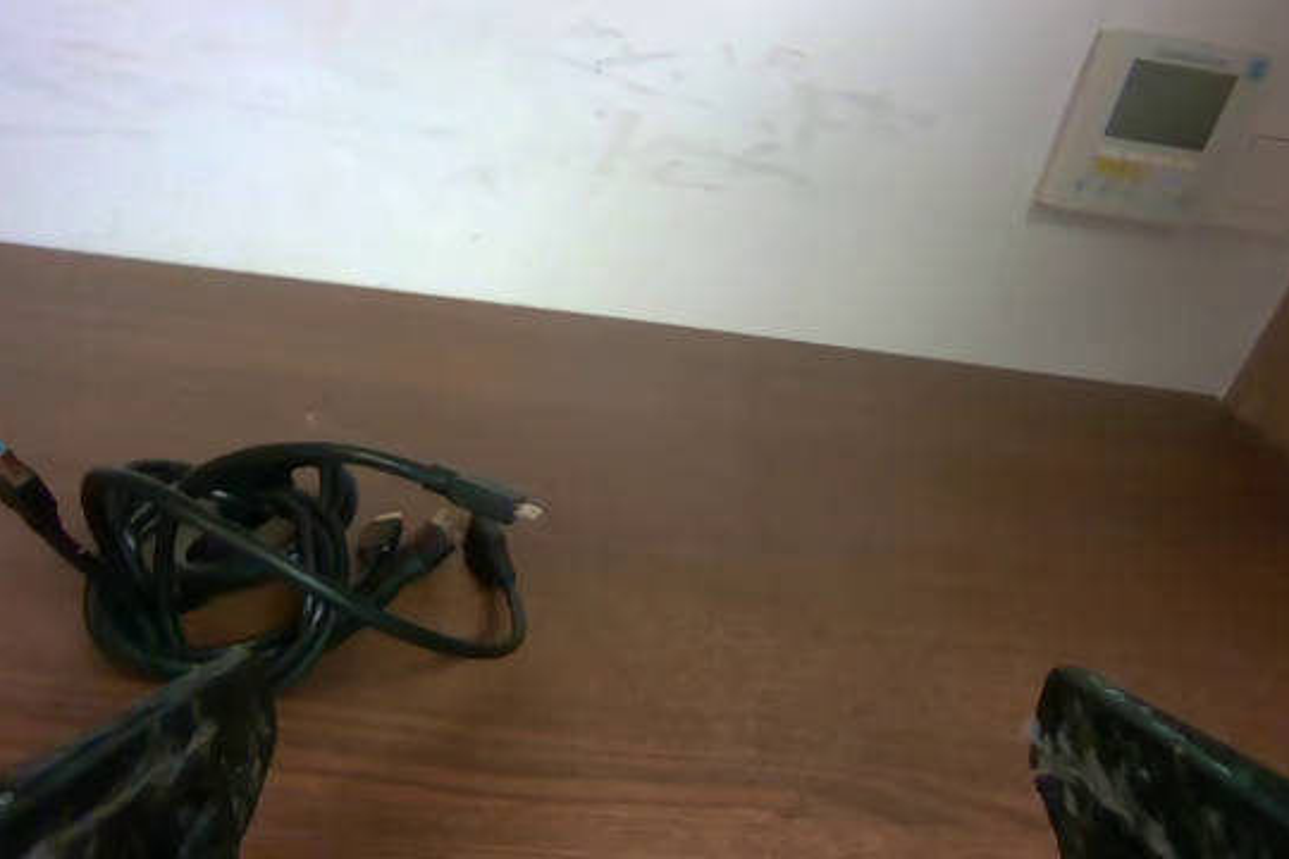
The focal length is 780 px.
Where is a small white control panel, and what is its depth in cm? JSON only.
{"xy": [1166, 120], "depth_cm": 55.9}
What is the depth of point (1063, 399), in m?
0.634
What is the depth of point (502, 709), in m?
0.294
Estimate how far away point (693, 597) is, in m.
0.363
